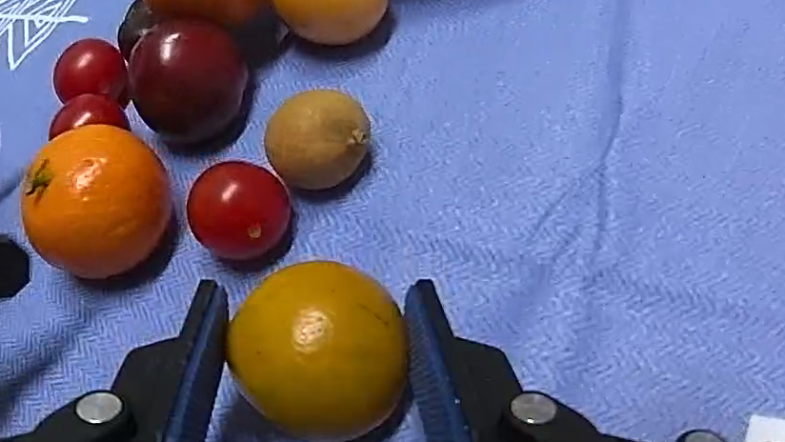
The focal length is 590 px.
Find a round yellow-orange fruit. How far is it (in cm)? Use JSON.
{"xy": [316, 351], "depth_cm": 9.6}
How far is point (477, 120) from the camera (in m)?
0.162
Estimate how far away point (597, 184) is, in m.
0.136
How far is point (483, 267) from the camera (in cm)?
13.5
